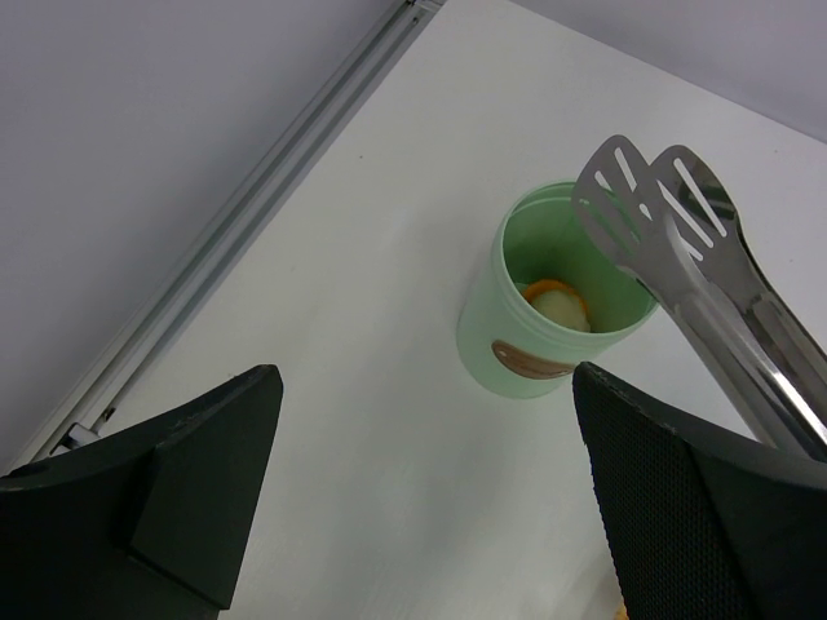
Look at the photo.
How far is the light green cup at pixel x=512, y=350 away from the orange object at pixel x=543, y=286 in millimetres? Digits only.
94
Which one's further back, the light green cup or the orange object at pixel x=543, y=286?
orange object
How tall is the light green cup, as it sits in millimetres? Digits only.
150
